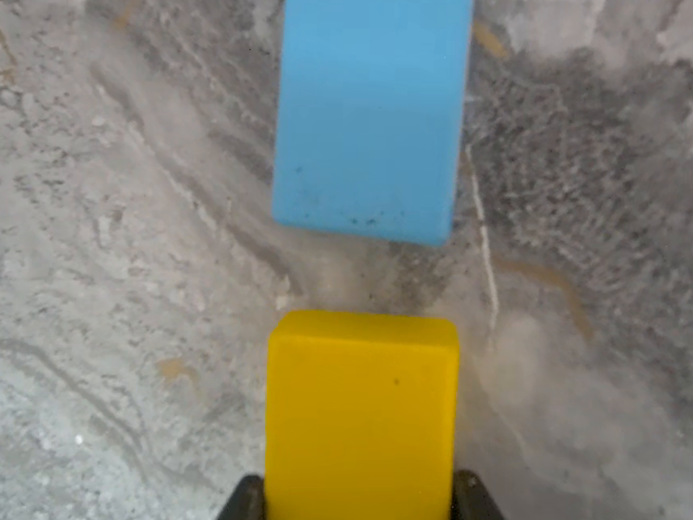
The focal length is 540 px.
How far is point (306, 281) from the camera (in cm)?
10.1
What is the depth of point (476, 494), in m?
0.085
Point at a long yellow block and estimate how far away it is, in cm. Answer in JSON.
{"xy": [359, 374], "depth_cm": 7.9}
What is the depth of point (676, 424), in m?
0.088
